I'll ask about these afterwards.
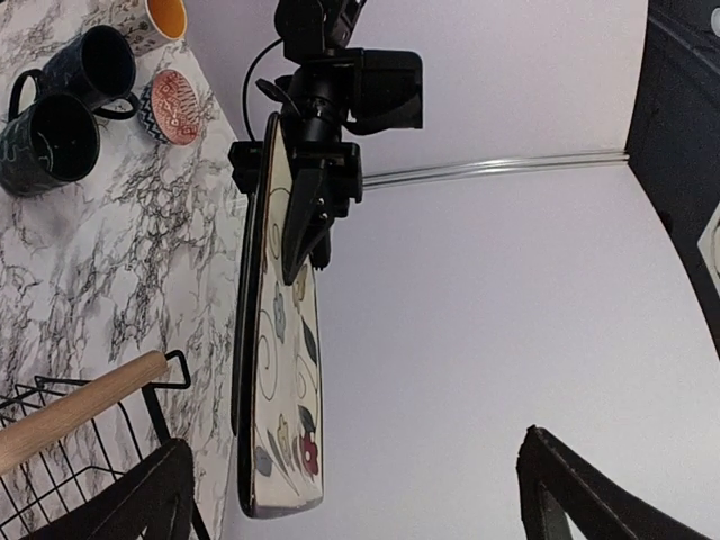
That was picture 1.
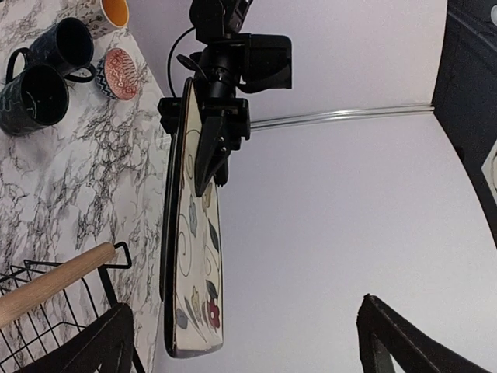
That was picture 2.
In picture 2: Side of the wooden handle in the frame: left.
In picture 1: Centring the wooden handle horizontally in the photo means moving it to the right.
